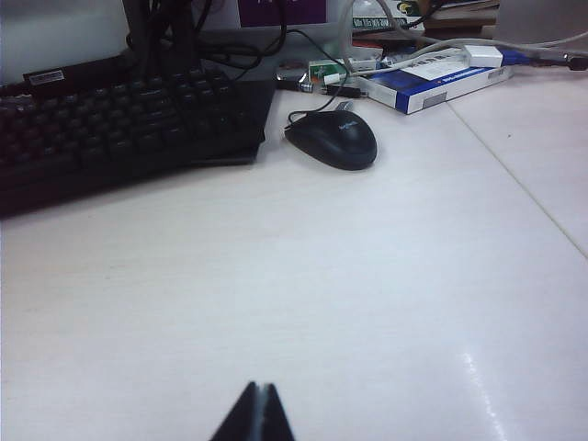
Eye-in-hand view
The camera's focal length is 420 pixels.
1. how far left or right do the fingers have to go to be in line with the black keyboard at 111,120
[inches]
left: 7
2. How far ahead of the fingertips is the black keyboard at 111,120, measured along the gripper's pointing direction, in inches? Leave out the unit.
13
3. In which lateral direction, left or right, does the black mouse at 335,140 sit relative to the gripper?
right
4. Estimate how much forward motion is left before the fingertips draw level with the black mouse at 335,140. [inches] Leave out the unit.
12
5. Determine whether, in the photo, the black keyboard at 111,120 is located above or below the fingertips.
above
